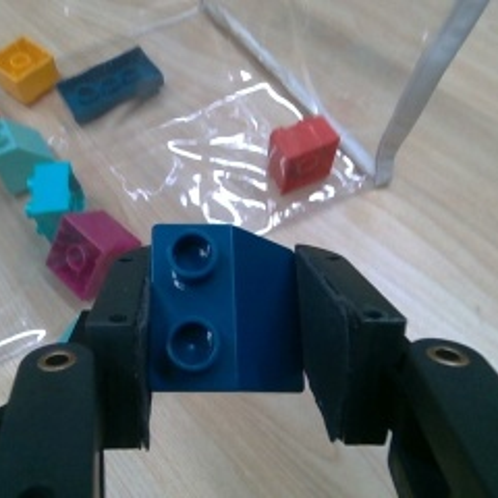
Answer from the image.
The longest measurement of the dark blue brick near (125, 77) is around 6 centimeters.
